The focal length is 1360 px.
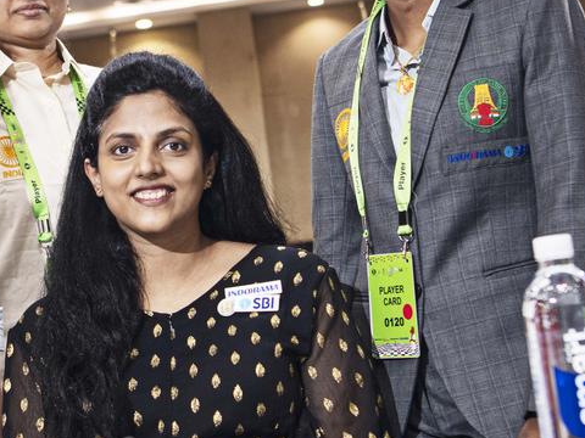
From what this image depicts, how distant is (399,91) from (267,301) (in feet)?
1.77

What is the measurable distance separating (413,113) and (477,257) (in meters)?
0.25

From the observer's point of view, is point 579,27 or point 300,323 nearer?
point 300,323

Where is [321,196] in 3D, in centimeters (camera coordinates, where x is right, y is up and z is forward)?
(5, 4, 236)

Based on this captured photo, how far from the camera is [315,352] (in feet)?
6.13

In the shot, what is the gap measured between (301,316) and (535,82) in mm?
581

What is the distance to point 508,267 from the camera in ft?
7.01

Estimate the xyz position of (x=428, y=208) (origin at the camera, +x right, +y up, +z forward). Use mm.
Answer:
(212, 16, 2166)

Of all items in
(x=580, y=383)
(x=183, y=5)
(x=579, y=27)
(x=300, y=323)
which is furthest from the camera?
(x=183, y=5)

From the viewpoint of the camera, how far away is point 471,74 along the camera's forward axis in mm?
2178

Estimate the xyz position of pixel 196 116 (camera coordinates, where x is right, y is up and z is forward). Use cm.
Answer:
(-15, 16, 206)

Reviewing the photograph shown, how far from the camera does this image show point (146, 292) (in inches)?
78.3

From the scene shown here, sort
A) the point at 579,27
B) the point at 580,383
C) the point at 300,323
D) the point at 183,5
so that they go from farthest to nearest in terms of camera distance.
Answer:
1. the point at 183,5
2. the point at 579,27
3. the point at 300,323
4. the point at 580,383

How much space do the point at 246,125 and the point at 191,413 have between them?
13601 mm

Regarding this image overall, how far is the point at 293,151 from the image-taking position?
15.6 metres

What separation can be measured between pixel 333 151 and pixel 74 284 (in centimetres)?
58

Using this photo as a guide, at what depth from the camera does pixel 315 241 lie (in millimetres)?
2353

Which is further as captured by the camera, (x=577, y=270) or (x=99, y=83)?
(x=99, y=83)

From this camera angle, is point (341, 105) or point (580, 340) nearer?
point (580, 340)

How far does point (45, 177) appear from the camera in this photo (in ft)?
9.30

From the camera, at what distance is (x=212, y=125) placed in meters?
2.07

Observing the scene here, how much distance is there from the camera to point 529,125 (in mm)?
2173

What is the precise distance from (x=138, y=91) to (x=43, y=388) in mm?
483
